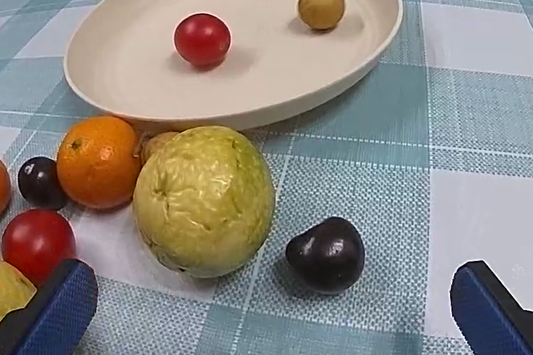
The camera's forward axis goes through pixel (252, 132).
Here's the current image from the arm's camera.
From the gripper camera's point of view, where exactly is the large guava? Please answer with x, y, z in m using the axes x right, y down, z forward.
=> -0.021, 0.017, 0.131
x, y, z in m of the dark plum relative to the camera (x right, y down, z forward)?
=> -0.108, 0.017, 0.179
